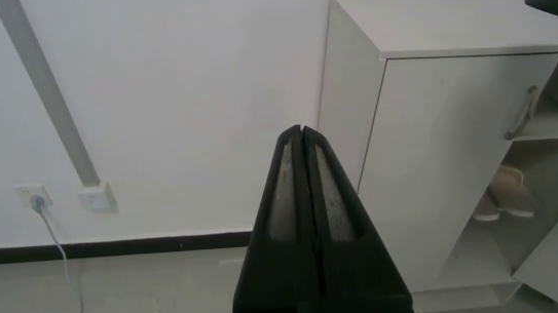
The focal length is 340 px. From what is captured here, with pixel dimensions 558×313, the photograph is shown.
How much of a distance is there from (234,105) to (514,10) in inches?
22.18

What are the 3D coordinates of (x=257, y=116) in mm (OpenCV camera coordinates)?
(-52, -97, 819)

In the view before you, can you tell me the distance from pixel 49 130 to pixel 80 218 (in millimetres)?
320

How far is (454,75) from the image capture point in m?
0.454

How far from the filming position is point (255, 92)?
0.777 meters

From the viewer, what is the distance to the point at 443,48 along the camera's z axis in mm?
430

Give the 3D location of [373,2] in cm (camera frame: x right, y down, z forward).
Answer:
(16.9, -27.7, 60.3)

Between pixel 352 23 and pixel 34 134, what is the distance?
2.502 ft

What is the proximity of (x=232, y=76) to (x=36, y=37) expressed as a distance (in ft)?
1.287

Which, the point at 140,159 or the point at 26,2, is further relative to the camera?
the point at 140,159

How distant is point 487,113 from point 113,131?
2.536 ft

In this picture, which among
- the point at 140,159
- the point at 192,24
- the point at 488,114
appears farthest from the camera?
the point at 140,159

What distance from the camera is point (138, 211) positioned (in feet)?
3.269

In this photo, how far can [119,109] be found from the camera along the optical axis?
77.1 cm

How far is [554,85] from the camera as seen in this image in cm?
77.1

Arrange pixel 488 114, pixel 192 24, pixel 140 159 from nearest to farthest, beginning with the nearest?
pixel 488 114, pixel 192 24, pixel 140 159

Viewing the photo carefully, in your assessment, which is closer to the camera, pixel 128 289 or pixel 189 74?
pixel 189 74

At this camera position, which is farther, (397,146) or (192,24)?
(192,24)

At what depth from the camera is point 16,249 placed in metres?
1.046

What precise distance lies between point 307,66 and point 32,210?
2.854 ft

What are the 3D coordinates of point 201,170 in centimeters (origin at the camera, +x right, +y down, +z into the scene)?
(-20.9, 3.9, 91.8)

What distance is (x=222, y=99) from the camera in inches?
30.71

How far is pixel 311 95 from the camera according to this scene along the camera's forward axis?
797 millimetres
